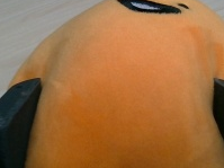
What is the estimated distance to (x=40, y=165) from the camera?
0.08 m

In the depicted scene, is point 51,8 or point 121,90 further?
point 51,8

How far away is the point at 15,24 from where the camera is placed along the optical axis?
0.953ft

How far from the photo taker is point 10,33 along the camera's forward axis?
0.913 feet

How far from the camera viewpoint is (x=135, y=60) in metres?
0.08

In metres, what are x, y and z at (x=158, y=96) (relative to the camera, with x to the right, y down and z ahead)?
(0.015, 0.004, 0.079)

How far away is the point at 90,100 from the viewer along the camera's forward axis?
7.9cm

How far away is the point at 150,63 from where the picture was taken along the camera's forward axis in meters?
0.08

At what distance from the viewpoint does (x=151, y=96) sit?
0.259ft

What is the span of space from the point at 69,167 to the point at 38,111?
0.02 meters

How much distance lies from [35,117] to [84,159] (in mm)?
23

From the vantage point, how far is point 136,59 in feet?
0.27

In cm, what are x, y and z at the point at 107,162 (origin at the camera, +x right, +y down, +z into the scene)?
(-0.1, 2.4, 7.5)

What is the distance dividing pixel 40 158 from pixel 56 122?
0.040ft

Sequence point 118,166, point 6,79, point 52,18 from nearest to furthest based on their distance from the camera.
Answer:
point 118,166, point 6,79, point 52,18

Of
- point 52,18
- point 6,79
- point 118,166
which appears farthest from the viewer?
point 52,18

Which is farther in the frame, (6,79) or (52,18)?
(52,18)

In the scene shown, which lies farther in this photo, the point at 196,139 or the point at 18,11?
the point at 18,11

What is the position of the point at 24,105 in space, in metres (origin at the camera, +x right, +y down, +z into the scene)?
(-0.027, 0.007, 0.075)

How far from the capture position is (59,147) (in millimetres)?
77

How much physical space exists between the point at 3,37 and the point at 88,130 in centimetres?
23.8

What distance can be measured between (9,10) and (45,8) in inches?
1.94

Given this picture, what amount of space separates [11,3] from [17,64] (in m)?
0.14
